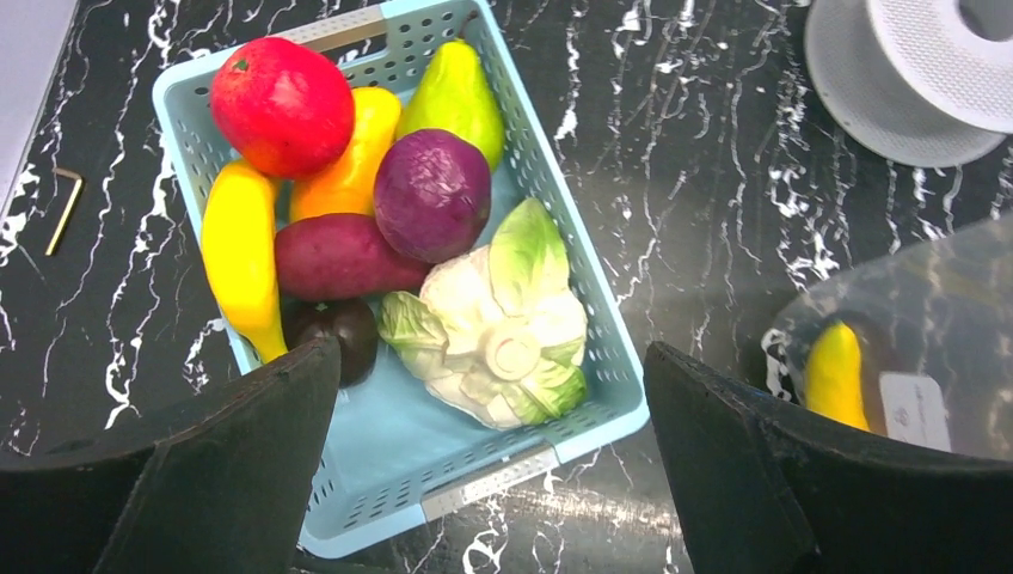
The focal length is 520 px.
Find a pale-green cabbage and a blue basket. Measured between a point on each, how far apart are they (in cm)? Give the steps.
Pale-green cabbage: pixel (486, 335), depth: about 29.2 cm
Blue basket: pixel (412, 460), depth: about 35.7 cm
Difference across the image: about 10.6 cm
Depth difference = 35.7 - 29.2 = 6.5 cm
Distance = sqrt(difference across the image^2 + depth difference^2) = sqrt(10.6^2 + 6.5^2) = 12.4 cm
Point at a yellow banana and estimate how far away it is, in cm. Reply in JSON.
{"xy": [237, 232], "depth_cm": 27.3}
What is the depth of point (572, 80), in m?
0.41
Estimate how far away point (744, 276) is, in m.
0.40
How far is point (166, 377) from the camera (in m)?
0.36
